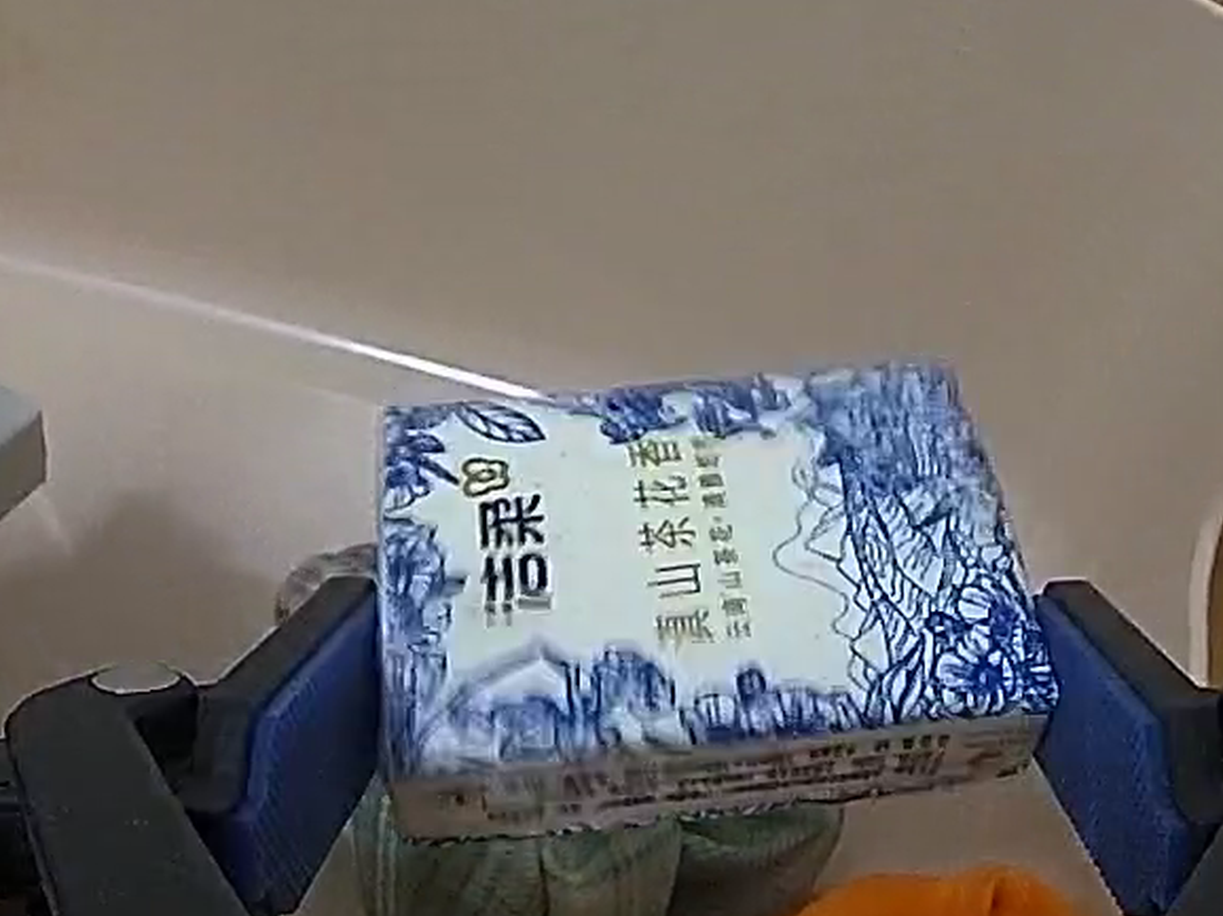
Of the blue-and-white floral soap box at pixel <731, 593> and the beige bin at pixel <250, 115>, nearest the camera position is the blue-and-white floral soap box.
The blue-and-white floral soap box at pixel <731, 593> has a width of 5.6 centimeters.
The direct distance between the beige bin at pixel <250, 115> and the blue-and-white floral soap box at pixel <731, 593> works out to 18.9 centimeters.
